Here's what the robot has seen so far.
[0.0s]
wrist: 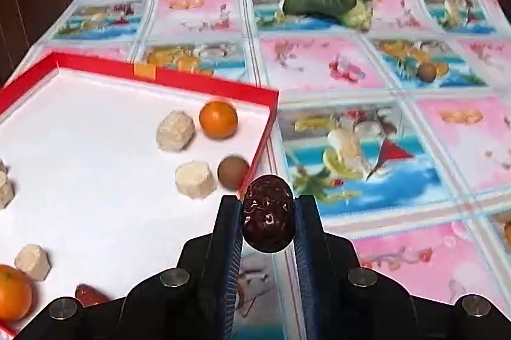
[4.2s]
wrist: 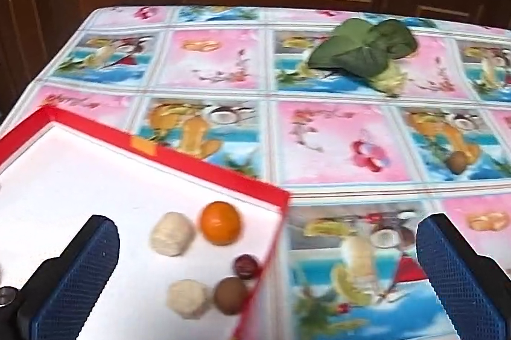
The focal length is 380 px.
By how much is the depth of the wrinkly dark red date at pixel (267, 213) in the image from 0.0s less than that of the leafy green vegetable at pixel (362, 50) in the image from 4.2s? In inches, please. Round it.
15 in
